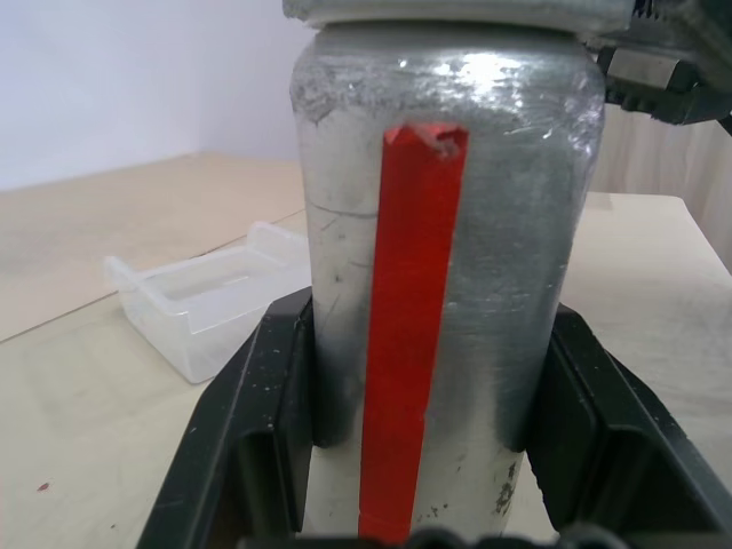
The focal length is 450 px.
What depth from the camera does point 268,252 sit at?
295 mm

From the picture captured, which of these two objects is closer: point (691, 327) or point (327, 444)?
point (327, 444)

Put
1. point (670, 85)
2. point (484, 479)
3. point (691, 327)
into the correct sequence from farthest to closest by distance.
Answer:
point (691, 327), point (670, 85), point (484, 479)

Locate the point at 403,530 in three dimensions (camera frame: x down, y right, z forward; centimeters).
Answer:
(4.4, 0.6, 7.8)

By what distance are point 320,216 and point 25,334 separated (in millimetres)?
273

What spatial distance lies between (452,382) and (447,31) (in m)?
0.05

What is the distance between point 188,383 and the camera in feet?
0.70

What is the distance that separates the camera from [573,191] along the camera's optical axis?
0.198 ft

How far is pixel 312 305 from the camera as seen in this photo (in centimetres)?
7.6

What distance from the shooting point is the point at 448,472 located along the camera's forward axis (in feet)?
0.24

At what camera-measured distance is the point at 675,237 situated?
440 mm

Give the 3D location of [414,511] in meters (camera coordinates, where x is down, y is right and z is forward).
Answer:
(0.040, 0.008, 0.077)

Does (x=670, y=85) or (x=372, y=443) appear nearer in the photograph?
(x=372, y=443)

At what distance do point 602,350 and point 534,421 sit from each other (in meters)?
0.02

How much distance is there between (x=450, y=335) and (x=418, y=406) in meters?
0.01

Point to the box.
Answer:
(207, 300)

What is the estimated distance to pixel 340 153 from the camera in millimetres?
61

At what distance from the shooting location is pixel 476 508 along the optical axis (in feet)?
0.26
